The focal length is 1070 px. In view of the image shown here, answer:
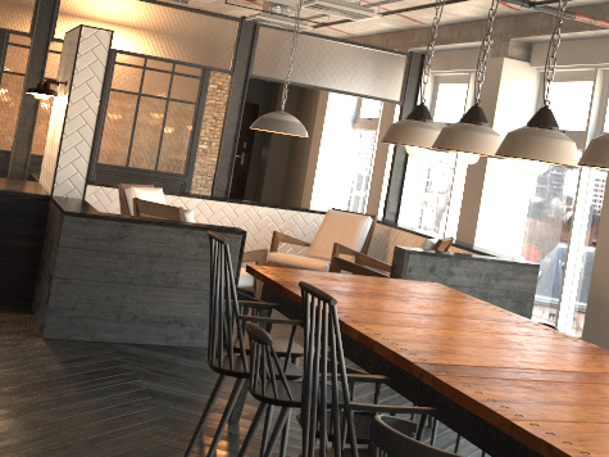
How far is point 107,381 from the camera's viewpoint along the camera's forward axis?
21.2ft

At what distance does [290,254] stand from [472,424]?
23.0ft

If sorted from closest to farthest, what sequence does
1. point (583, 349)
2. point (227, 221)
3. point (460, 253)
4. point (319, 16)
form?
point (583, 349) → point (460, 253) → point (227, 221) → point (319, 16)

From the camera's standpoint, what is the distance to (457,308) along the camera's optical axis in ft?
17.5

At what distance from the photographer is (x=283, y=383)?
441cm

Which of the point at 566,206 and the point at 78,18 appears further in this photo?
the point at 78,18

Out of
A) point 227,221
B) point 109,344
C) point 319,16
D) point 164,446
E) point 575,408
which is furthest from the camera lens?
point 319,16

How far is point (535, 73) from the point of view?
10.6m

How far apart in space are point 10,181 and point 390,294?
476 centimetres

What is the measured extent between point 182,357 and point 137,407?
139cm

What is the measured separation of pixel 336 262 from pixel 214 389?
372 centimetres

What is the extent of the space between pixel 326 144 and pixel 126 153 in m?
3.98

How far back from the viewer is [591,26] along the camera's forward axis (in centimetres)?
903

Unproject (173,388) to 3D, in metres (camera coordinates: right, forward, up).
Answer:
(-0.69, 6.48, -0.90)

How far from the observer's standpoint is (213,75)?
16.6 meters

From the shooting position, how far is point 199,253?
7664mm

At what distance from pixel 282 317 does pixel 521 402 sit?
245 inches

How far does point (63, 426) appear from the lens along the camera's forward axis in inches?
216

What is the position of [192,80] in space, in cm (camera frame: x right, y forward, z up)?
(-123, 1279, 172)

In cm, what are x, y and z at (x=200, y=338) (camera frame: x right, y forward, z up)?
(-66, 774, -74)

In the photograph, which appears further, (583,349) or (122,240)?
(122,240)

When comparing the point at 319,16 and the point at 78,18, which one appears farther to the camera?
the point at 319,16

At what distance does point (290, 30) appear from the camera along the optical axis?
1191 centimetres
